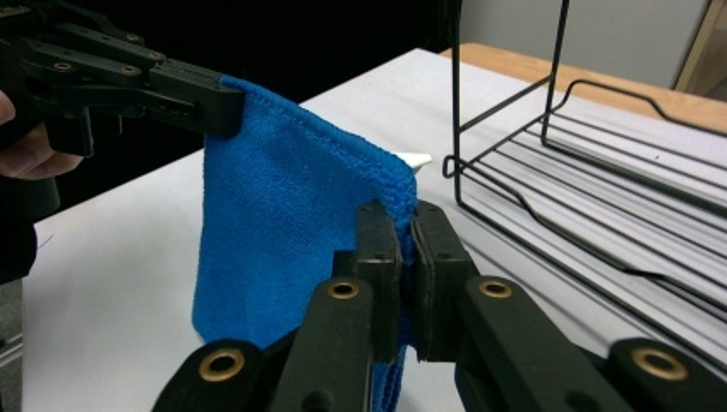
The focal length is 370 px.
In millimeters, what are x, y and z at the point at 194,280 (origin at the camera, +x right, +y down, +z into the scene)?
(-123, 54, 273)

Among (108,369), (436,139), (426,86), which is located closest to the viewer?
(108,369)

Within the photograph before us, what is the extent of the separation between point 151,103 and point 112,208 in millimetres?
253

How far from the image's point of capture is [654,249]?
230 mm

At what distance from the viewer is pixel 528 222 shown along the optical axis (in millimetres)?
265

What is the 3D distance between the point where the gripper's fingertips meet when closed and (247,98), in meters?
0.101

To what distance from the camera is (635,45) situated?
1.159 m

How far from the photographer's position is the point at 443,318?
8.0 cm

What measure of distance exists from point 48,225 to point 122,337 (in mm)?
189

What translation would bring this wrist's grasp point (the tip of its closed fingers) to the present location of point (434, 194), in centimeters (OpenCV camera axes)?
(5.0, -1.8, 18.9)

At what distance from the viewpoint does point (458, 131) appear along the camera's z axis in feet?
0.801

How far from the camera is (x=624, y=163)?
29.2 centimetres

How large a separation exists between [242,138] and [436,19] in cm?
145.4

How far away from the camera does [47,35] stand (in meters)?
0.164

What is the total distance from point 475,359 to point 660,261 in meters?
0.222

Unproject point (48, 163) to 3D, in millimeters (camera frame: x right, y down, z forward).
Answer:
(-158, -22, 186)

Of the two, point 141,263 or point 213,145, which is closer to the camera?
point 213,145

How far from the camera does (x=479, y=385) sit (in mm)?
70

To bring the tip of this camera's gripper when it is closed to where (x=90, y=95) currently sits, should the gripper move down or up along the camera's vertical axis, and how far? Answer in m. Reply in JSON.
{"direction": "up", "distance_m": 0.053}

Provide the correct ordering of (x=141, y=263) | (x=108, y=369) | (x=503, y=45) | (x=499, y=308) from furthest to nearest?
(x=503, y=45) > (x=141, y=263) > (x=108, y=369) > (x=499, y=308)

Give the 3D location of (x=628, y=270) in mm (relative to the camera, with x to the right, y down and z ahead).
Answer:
(161, 38, 223)

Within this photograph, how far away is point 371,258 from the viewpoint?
79 millimetres

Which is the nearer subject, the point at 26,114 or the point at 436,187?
the point at 26,114

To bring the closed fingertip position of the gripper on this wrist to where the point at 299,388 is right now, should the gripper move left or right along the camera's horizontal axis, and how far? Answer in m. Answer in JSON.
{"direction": "left", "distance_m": 0.017}

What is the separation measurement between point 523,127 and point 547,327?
0.260 m

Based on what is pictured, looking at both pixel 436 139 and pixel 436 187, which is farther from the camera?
pixel 436 139

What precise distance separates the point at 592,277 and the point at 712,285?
2.37 inches
